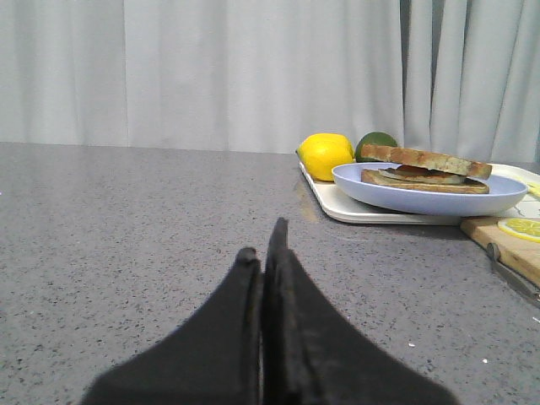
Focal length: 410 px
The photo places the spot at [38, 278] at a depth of 32.9 centimetres.
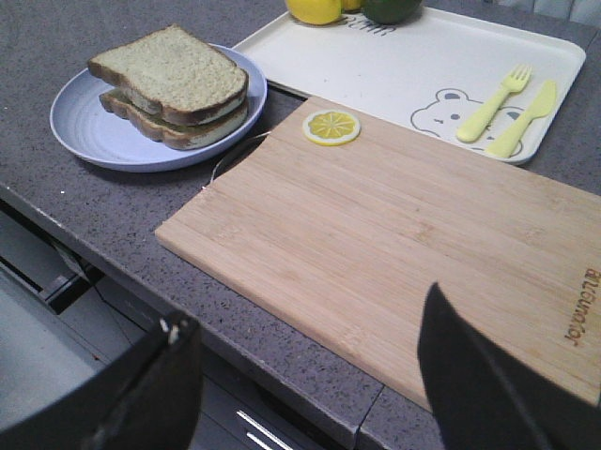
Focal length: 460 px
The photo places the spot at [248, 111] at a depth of 50.0 centimetres.
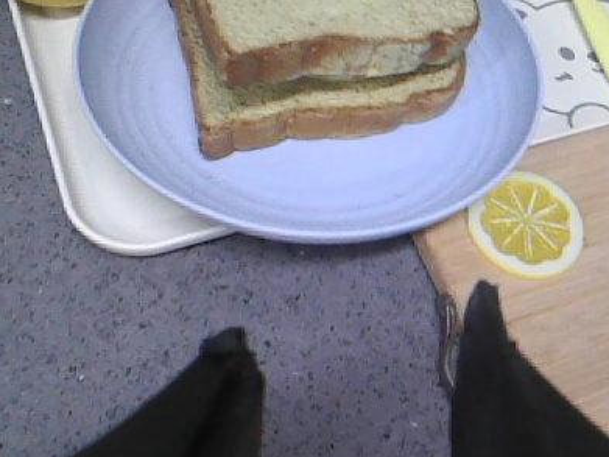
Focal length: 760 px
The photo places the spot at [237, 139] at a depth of 35.8 centimetres.
